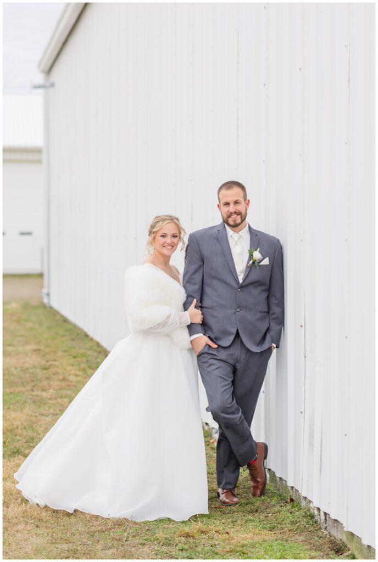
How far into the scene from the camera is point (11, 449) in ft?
19.2

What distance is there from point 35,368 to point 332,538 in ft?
20.8

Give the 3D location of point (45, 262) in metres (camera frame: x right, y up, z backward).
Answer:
(-3.66, 0.48, -17.81)

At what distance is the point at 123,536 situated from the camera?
3980mm

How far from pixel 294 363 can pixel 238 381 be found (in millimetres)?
382

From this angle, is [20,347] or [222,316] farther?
[20,347]

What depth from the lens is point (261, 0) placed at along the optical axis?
4.95 m

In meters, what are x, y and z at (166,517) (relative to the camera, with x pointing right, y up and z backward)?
(-0.14, -1.43, -4.22)

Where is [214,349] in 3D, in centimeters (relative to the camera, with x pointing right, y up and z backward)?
(16, -44, -442)

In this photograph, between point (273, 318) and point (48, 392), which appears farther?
point (48, 392)

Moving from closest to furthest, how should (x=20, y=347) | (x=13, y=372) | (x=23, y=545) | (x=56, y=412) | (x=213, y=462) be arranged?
(x=23, y=545) < (x=213, y=462) < (x=56, y=412) < (x=13, y=372) < (x=20, y=347)

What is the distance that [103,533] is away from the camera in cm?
404

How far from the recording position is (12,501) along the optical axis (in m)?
4.57

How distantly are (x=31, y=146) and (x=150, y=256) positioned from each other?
23.5 m

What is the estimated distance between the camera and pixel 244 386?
4.48 m

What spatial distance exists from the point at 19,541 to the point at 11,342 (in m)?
8.08

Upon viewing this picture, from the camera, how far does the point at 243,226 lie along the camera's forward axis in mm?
4488

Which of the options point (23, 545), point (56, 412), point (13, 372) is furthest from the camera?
point (13, 372)

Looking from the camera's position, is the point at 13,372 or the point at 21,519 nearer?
the point at 21,519

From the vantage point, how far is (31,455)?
479 centimetres

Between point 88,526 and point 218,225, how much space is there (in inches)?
79.2

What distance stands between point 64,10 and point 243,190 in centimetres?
1049

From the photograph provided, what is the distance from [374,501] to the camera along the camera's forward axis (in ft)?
11.2
